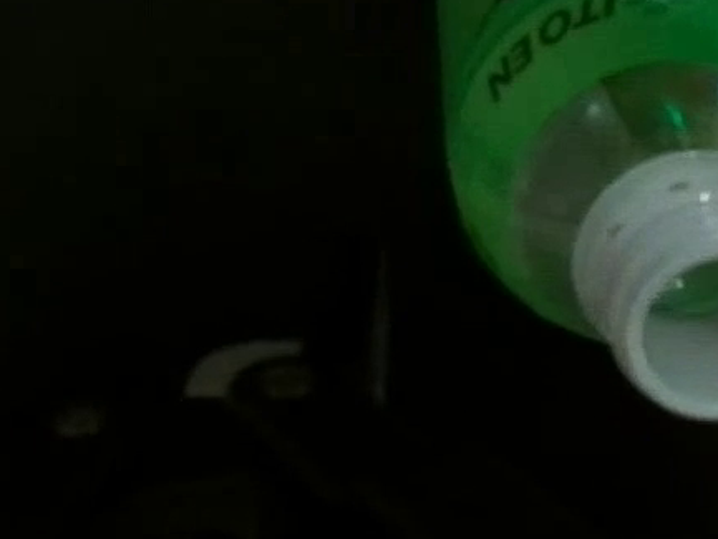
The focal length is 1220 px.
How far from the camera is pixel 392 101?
351mm

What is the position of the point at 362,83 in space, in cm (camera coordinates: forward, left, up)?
(34.9, -0.1, 5.4)

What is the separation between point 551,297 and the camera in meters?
0.186

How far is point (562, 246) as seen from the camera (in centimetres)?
17.6

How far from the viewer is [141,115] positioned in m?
0.357

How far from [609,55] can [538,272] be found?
1.36 inches

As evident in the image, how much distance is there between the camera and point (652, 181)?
15.9cm

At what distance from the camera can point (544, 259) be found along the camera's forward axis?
18.1 cm

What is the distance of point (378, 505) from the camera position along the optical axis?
0.310ft

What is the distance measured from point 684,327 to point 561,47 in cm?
5.2

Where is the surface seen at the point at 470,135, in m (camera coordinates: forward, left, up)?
(0.197, -0.018, 0.022)

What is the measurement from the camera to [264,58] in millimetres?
348

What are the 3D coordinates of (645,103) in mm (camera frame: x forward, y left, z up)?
(170, -41, 24)

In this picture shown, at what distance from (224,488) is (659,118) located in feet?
0.282

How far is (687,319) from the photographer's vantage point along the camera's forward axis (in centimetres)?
15.4
